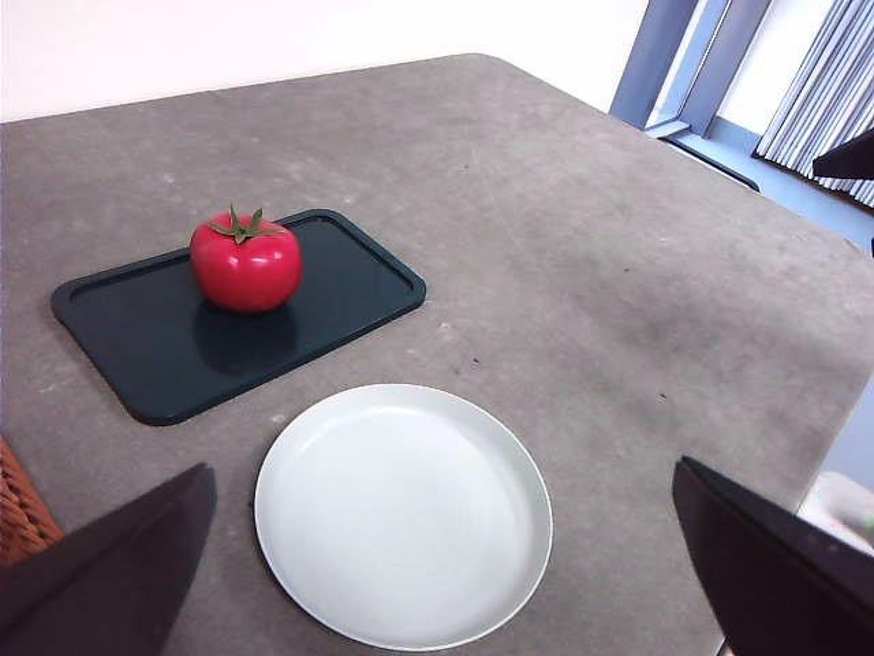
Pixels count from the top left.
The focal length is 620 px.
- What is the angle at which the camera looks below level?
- About 40 deg
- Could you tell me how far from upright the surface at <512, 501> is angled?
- About 73 deg
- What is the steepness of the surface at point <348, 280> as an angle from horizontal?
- About 1 deg
